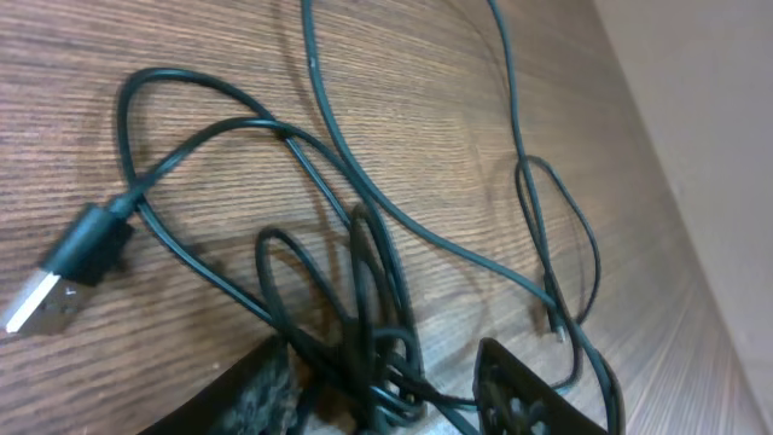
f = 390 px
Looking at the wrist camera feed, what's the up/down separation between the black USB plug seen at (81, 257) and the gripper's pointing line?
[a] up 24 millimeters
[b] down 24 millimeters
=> a
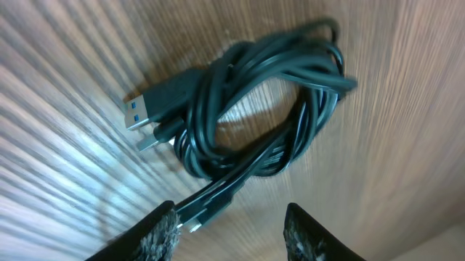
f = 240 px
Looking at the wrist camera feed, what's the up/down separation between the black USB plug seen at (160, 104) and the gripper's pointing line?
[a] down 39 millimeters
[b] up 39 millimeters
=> b
